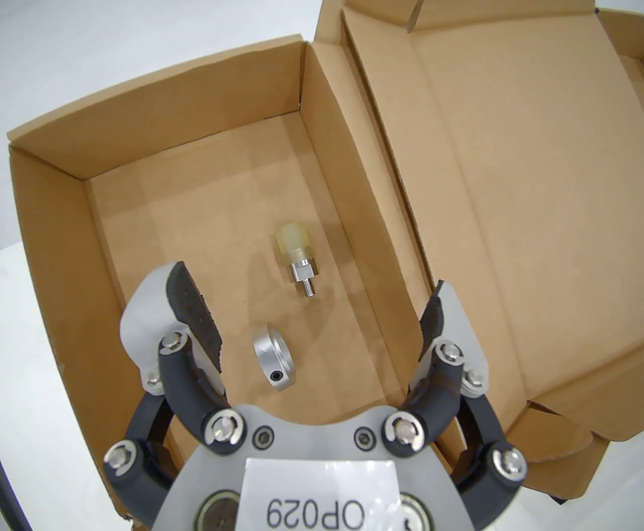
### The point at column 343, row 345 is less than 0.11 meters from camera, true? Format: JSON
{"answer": false}

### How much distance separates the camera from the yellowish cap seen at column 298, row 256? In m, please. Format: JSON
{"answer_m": 0.189}

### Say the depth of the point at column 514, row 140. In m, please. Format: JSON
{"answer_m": 0.174}

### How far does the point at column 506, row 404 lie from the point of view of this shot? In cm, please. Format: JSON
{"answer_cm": 15.9}

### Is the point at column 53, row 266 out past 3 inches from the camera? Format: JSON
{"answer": true}

